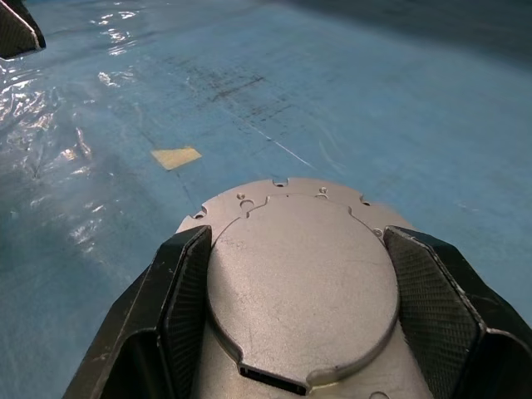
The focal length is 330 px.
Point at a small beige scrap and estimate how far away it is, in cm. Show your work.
Position in the image: (170, 160)
Endpoints: (157, 160), (200, 156)
Size in pixels = √((200 - 157)² + (160 - 156)²) = 43 px
Real size ≈ 2.8 cm
Depth = focal length × real size / size in pixels = 330 × 2.8 / 43 = 21.5 cm
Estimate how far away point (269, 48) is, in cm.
34.1
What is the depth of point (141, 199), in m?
0.187
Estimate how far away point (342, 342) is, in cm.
7.7
